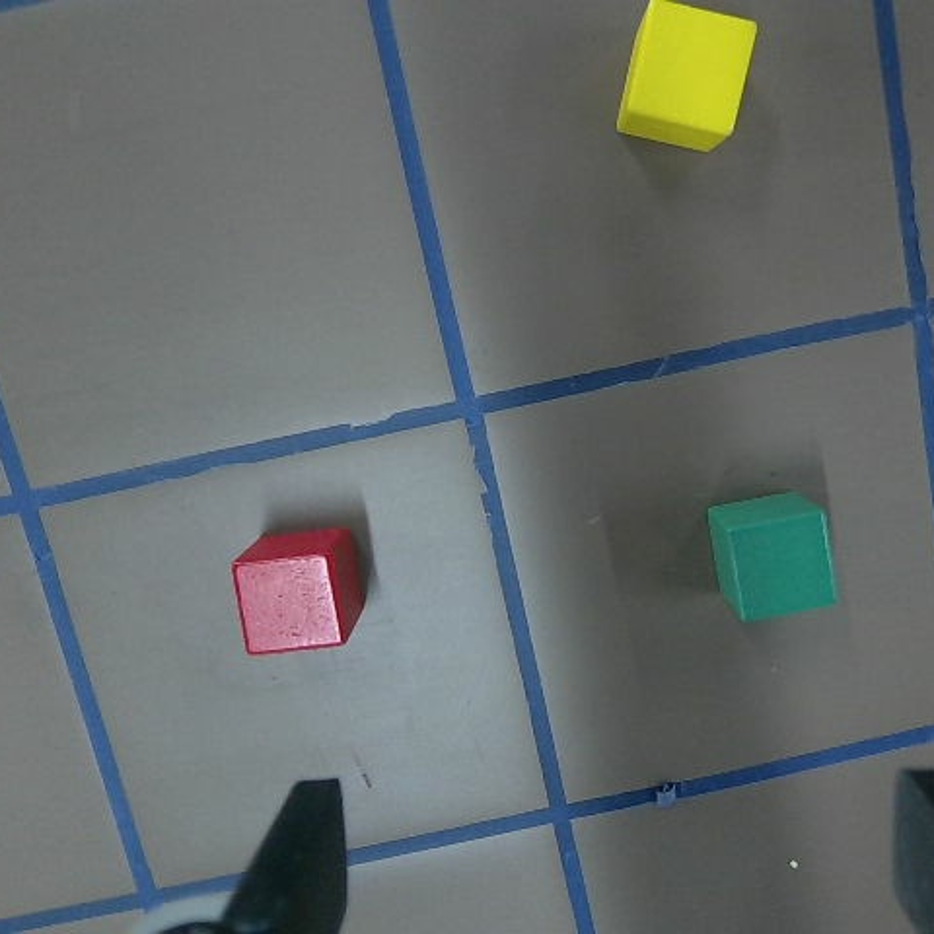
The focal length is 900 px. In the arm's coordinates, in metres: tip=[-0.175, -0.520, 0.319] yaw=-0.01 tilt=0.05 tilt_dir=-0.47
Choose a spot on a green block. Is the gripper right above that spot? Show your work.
Green block: pixel (773, 543)
Spot straight below the gripper: (544, 495)
Offset right in the picture ≈ 0.111 m
Offset up in the picture ≈ -0.019 m
Picture right, in the arm's axes = (cos(yaw), sin(yaw)) = (cos(-0.01), sin(-0.01)) = (1.000, -0.010)
Picture up, in the arm's axes = (-sin(yaw), cos(yaw)) = (0.010, 1.000)
Move = offset right * picture right + offset up * picture up = 0.111 * (1.000, -0.010) + (-0.019) * (0.010, 1.000) = (0.111, -0.020) m
New position = tip + move = (-0.175, -0.520) + (0.111, -0.020) = (-0.064, -0.540) m
Distance to move = sqrt(0.111^2 + (-0.020)^2) = 0.113 m
Lined up (within 0.02 m)? 0.113 >= 0.02, so no
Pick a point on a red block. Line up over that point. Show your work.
Red block: pixel (296, 582)
Spot straight below the gripper: (544, 495)
Offset right in the picture ≈ -0.123 m
Offset up in the picture ≈ -0.031 m
Picture right, in the arm's axes = (cos(yaw), sin(yaw)) = (cos(-0.01), sin(-0.01)) = (1.000, -0.010)
Picture up, in the arm's axes = (-sin(yaw), cos(yaw)) = (0.010, 1.000)
Move = offset right * picture right + offset up * picture up = -0.123 * (1.000, -0.010) + (-0.031) * (0.010, 1.000) = (-0.123, -0.030) m
New position = tip + move = (-0.175, -0.520) + (-0.123, -0.030) = (-0.298, -0.550) m
Distance to move = sqrt((-0.123)^2 + (-0.030)^2) = 0.127 m
Lined up already (within 0.02 m)? 0.127 >= 0.02, so no
